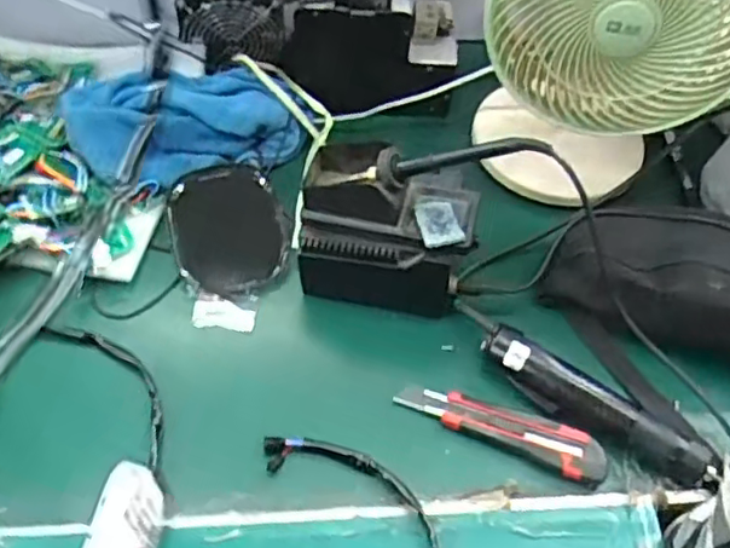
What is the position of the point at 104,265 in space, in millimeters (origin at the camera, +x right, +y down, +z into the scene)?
(-252, -9, 694)

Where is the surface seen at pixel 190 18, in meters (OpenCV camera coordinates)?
(-0.199, -0.291, 0.802)

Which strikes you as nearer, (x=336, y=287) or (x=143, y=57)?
(x=336, y=287)

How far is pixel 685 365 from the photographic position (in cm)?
65.9

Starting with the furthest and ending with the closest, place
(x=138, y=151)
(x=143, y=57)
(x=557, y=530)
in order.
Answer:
(x=143, y=57), (x=138, y=151), (x=557, y=530)

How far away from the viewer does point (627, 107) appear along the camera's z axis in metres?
0.644

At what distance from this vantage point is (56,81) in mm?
802

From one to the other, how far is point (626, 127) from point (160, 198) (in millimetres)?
467

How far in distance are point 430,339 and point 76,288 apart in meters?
0.342

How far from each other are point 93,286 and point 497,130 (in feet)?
1.570

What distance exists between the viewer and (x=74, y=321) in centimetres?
66.9

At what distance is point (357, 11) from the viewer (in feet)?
2.464

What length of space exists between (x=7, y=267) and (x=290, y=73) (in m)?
0.365

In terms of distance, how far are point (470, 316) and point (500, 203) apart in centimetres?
17.1

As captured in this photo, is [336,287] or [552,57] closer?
[552,57]

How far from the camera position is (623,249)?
65.5 centimetres

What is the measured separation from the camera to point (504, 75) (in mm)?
658

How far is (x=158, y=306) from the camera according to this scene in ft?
2.255

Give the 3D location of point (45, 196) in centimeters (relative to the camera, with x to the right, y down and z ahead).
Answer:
(-31.9, -7.7, 71.0)

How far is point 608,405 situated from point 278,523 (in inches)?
11.36

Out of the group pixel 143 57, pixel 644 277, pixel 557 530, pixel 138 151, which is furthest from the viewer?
pixel 143 57

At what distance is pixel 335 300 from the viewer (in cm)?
70.6

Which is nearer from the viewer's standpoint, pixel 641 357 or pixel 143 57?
pixel 641 357
